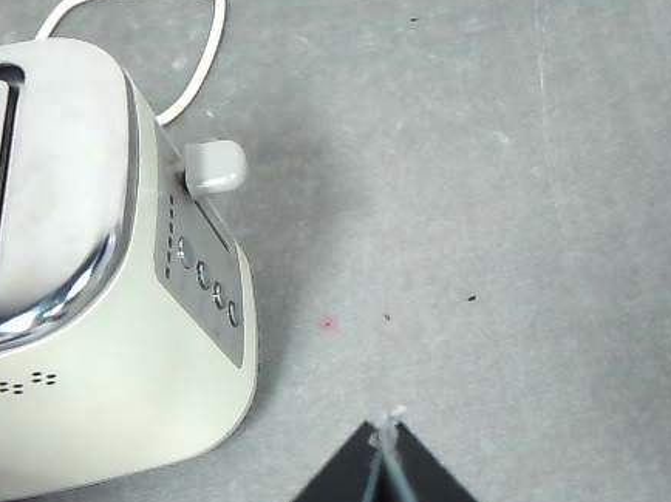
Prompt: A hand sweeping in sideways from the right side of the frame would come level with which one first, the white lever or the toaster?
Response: the white lever

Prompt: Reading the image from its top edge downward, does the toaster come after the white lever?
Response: yes

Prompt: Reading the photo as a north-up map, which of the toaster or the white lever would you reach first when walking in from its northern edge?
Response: the white lever

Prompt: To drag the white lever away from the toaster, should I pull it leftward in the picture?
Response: no

